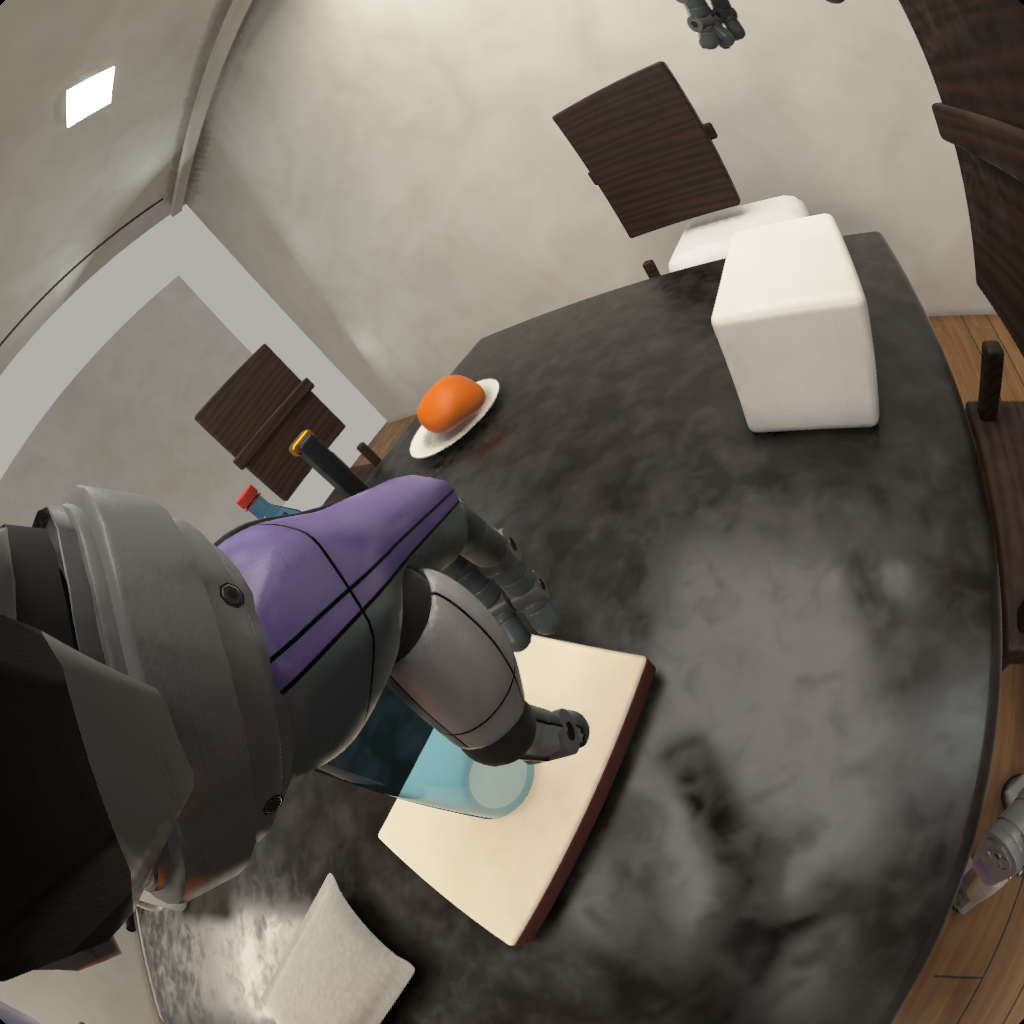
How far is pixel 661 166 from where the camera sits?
88.4 centimetres

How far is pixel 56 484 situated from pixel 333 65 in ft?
15.356

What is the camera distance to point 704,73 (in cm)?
84.9

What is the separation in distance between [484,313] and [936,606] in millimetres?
2585

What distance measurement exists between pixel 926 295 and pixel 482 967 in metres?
2.235

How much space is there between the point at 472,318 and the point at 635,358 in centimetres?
217.2

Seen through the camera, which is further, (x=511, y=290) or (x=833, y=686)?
(x=511, y=290)

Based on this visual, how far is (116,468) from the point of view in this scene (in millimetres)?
3320

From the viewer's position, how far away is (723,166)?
804 mm

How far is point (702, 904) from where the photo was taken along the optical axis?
0.517 ft

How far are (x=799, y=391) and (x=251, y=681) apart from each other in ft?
1.273

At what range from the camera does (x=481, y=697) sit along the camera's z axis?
0.091m

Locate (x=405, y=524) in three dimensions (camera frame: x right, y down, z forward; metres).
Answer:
(-0.025, 0.003, 0.098)

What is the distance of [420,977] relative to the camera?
189 millimetres

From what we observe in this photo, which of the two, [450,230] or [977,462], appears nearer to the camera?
[977,462]

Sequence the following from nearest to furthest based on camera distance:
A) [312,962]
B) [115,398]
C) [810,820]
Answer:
[810,820] → [312,962] → [115,398]

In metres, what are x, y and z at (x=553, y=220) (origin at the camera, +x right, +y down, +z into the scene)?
(0.193, -1.354, 1.700)

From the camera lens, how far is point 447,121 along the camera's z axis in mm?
1407

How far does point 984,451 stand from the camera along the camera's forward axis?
1.206 feet

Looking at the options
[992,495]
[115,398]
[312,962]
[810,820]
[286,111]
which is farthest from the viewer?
[115,398]

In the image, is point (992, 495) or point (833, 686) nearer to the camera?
point (833, 686)

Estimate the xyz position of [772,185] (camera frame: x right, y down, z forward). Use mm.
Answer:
(980, -1228, 1097)

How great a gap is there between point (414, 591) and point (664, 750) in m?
0.239
